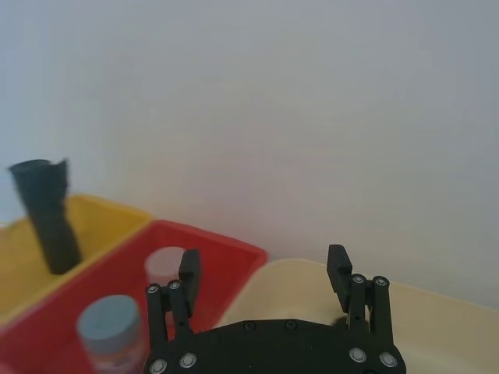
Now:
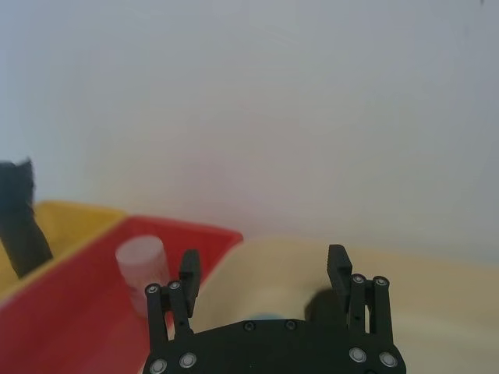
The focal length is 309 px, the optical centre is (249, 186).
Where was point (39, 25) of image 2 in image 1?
[80, 23]
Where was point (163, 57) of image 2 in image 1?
[202, 66]
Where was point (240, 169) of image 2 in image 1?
[270, 184]
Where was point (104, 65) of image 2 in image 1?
[141, 68]
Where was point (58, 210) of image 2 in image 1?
[85, 206]
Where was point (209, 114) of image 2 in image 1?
[243, 127]
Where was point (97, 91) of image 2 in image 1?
[132, 92]
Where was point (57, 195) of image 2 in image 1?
[83, 187]
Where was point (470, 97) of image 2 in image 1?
out of view
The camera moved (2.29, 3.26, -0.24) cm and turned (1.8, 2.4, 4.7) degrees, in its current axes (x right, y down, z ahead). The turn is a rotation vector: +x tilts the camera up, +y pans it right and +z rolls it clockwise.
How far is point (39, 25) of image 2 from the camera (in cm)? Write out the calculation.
Same point in image 1: (80, 23)
Lens distortion: small
Without the rotation = (80, 23) rotated by (-1.8, -2.4, -4.7) degrees = (53, 46)
Disparity in y = 46 - 25 = 21 px
Pixels from centre = 46 - 186 = -140 px
Depth = (focal length · move down - pixels from centre · move ahead) / disparity = (309 · 3.26 - (-140) · (-0.24)) / 21 = (1007.34 - 33.6) / 21 = 973.74 / 21 = 46.4 cm
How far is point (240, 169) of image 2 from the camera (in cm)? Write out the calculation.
Same point in image 1: (270, 184)
Lens distortion: small
Without the rotation = (270, 184) rotated by (-1.8, -2.4, -4.7) degrees = (257, 193)
Disparity in y = 193 - 169 = 24 px
Pixels from centre = 193 - 186 = 7 px
Depth = (focal length · move down - pixels from centre · move ahead) / disparity = (309 · 3.26 - 7 · (-0.24)) / 24 = (1007.34 - (-1.68)) / 24 = 1009.02 / 24 = 42.0 cm
